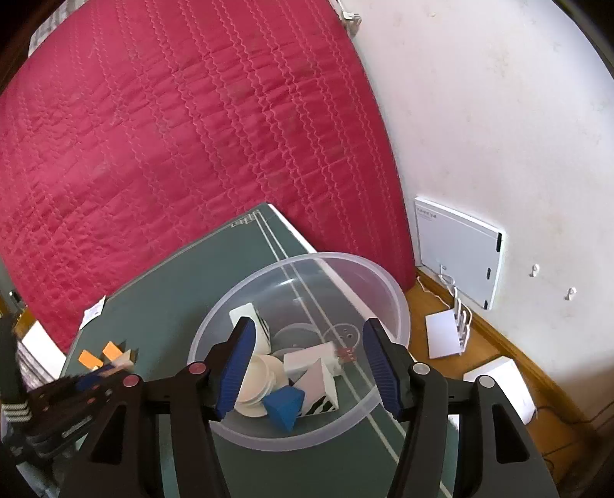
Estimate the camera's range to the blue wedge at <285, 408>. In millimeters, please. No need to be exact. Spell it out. One hundred forty-five millimetres.
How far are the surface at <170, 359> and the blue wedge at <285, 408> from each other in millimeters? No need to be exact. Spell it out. Two hundred twenty millimetres.
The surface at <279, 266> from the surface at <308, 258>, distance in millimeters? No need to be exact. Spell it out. Forty-one millimetres.
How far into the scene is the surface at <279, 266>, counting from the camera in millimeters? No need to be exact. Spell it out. Three hundred eight millimetres.
